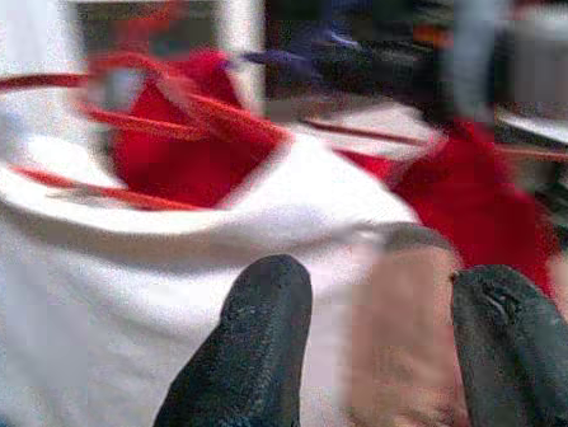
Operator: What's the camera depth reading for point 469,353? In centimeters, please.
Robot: 8.4 cm.
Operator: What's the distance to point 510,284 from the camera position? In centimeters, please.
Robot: 7.8 cm.
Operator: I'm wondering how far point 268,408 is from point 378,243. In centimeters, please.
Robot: 21.7 cm.
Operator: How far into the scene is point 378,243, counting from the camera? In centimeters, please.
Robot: 27.3 cm.
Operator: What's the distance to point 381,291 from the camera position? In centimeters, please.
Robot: 27.8 cm.
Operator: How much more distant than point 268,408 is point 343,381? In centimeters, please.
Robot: 23.3 cm.
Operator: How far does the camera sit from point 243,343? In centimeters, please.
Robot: 7.0 cm.
